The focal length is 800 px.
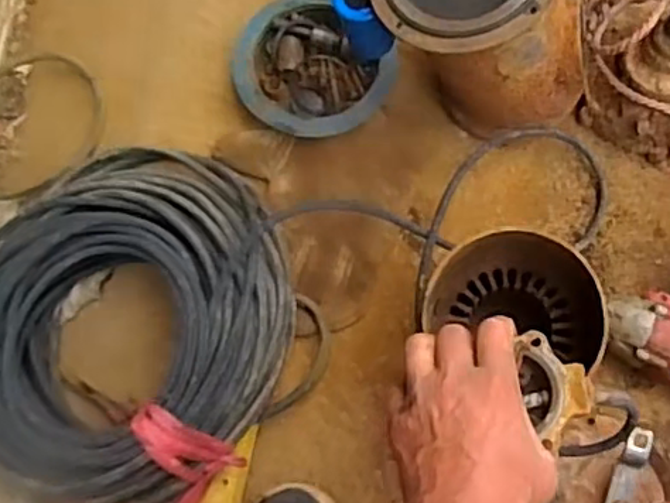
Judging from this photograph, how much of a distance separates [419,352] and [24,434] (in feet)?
1.209

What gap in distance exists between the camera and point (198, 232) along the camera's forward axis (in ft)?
2.329

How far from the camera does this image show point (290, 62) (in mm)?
797

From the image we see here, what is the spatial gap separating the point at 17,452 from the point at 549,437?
0.452m

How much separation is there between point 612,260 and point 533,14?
10.93 inches

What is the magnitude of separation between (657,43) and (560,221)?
0.188m

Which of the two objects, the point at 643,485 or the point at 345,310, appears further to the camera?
the point at 345,310

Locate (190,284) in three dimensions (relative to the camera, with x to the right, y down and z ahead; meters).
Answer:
(-0.115, 0.026, 0.685)

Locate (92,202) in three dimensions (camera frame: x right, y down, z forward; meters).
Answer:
(-0.213, -0.045, 0.762)

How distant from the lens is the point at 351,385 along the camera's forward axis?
2.462 feet

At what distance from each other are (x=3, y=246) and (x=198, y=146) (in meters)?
0.194

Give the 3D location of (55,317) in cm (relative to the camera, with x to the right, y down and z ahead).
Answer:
(-25.8, 6.1, 81.2)

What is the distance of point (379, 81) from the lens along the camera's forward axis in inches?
30.87

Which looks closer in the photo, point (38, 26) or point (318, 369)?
point (318, 369)

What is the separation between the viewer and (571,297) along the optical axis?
0.606 meters

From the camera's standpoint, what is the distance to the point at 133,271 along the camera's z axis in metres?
0.807

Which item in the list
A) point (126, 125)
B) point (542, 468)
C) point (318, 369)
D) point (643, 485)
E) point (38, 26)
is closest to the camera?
point (542, 468)

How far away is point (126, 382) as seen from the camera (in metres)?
0.797

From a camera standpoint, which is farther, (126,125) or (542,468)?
(126,125)

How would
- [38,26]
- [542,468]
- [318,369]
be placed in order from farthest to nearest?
[38,26], [318,369], [542,468]

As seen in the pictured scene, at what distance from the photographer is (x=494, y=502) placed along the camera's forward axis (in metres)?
0.445

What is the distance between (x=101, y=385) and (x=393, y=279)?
28.9 cm

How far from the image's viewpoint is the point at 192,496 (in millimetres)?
700
